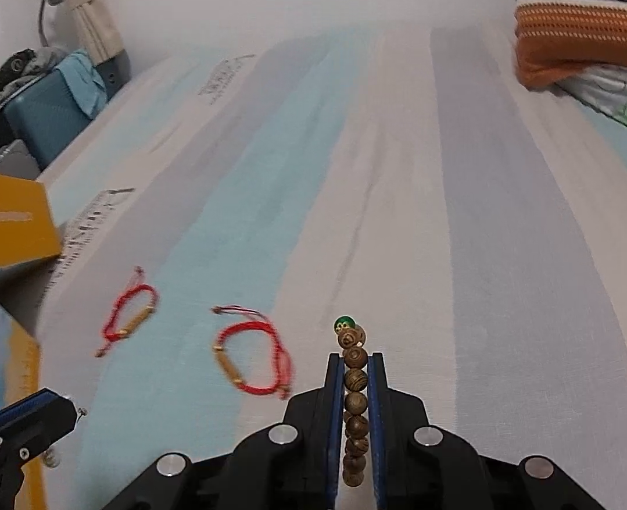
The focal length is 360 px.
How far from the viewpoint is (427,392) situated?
0.712 ft

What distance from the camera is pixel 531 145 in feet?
1.396

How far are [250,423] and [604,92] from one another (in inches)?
29.98

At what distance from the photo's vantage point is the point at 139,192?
52.6cm

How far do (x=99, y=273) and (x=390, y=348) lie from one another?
1.184ft

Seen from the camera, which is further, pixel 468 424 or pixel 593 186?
pixel 593 186

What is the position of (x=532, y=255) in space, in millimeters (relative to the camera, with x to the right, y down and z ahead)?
(199, -3, 284)

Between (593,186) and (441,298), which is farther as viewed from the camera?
(593,186)

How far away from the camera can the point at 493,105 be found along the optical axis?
20.72 inches

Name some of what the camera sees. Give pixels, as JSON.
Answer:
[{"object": "wooden bead bracelet", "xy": [355, 405]}]

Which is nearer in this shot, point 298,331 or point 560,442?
point 560,442

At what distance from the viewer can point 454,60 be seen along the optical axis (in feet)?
2.205

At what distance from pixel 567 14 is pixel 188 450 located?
2.653ft

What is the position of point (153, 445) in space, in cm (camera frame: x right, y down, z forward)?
(-12.7, 14.1, 22.6)

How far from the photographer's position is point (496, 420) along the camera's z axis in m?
0.192

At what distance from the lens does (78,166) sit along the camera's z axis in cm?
70.1

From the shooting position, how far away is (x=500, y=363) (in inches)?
8.63

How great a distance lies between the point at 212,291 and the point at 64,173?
2.248 ft
